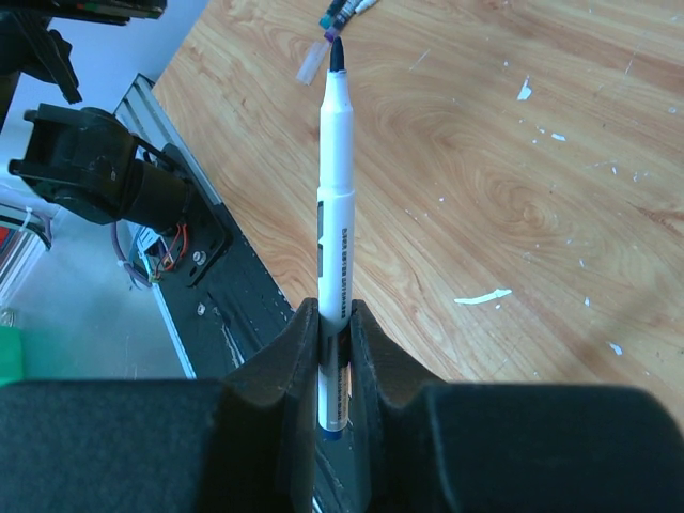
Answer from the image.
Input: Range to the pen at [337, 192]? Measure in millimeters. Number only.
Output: 107
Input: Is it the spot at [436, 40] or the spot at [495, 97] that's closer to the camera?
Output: spot at [495, 97]
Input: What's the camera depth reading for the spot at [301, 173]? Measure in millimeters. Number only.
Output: 369
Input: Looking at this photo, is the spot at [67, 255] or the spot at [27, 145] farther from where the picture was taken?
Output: spot at [67, 255]
